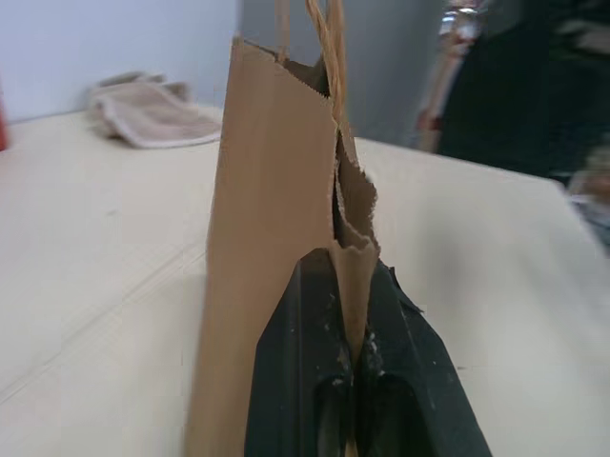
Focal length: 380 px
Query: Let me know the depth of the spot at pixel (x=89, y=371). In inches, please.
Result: about 8.8 in
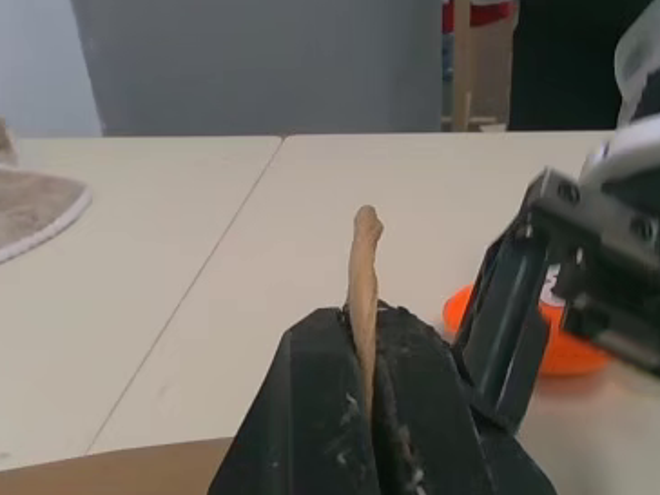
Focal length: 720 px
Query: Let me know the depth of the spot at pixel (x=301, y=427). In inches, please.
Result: about 2.5 in
